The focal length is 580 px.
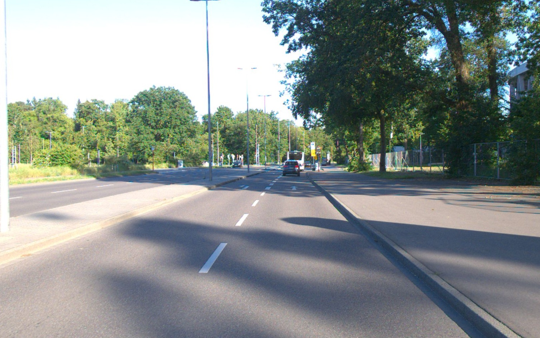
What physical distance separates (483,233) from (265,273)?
4977mm

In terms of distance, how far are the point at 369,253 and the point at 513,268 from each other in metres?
2.84

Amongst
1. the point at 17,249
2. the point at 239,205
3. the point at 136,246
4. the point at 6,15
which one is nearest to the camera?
the point at 17,249

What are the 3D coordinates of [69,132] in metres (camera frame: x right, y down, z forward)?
(-22.27, -3.85, 65.20)

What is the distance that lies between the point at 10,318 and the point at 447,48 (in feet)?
120

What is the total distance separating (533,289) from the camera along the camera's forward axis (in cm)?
634

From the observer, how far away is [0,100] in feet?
36.3

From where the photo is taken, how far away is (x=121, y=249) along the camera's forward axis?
33.2ft

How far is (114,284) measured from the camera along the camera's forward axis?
23.9 feet

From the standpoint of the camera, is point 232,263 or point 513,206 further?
point 513,206

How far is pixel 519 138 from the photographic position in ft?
88.2

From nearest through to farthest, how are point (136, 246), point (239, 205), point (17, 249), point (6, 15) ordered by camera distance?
point (17, 249)
point (136, 246)
point (6, 15)
point (239, 205)

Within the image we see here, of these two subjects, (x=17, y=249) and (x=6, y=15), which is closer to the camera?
(x=17, y=249)

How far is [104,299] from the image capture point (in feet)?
21.3

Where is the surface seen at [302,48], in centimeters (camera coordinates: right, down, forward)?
(237, -827, 4151)

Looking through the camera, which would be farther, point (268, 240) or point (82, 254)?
point (268, 240)

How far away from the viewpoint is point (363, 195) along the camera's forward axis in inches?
905

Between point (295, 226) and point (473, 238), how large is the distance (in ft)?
15.4

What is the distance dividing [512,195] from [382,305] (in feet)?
49.0

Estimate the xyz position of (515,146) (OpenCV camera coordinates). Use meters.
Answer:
(11.34, -0.98, 26.23)

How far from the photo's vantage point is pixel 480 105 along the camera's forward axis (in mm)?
34336

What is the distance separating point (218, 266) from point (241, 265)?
37 centimetres

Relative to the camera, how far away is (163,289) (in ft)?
23.3
